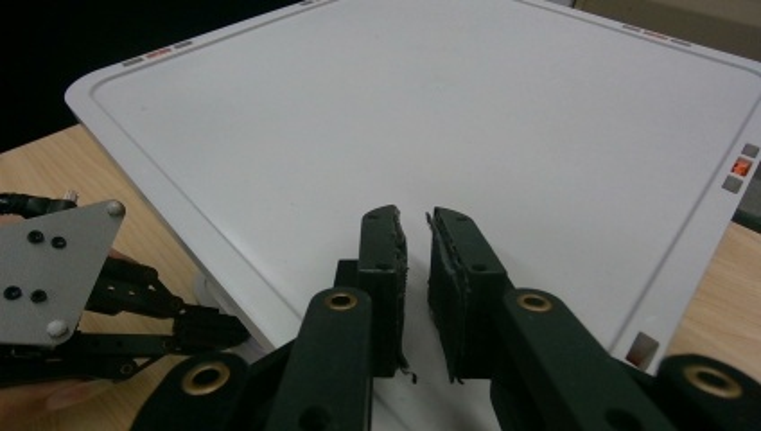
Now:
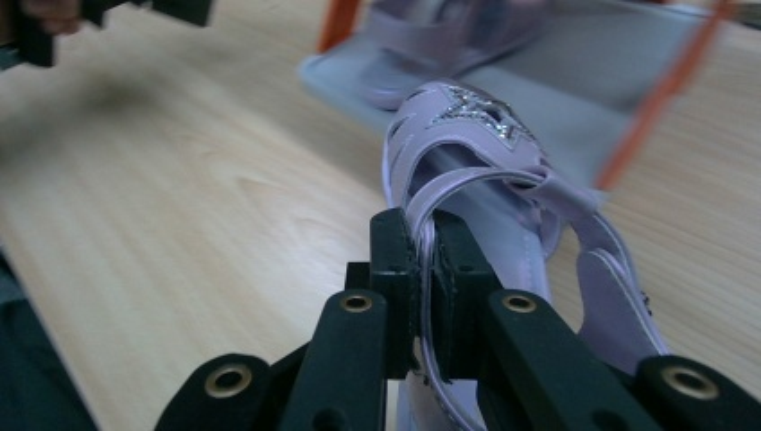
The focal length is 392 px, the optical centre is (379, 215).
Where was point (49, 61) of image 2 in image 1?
out of view
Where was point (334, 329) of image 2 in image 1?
on the gripper
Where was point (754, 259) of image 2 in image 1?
out of view
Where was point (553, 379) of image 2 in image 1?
on the gripper
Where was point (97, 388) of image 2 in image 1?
out of view
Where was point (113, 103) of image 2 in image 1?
out of view
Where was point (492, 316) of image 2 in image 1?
on the gripper
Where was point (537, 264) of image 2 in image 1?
out of view
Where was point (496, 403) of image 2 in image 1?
on the gripper
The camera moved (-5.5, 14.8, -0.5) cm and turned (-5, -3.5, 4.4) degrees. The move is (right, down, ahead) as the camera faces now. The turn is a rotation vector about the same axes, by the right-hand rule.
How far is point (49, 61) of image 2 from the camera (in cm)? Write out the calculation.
Same point in image 1: out of view, so can't triangulate
Estimated depth ≈ 29.7 cm
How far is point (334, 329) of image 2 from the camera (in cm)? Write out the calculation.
Same point in image 1: it moves with the camera, so can't triangulate
Estimated depth ≈ 6.4 cm
